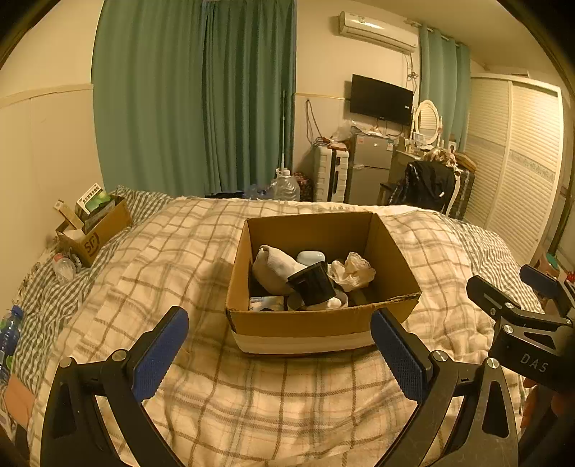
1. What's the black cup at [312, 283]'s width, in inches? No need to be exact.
~2 in
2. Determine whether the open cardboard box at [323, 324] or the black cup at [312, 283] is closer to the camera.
the open cardboard box
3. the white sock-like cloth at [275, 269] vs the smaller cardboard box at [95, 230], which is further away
the smaller cardboard box
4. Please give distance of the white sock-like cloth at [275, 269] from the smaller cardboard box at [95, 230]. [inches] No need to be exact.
~19 in
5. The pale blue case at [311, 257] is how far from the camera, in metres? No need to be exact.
~0.37 m
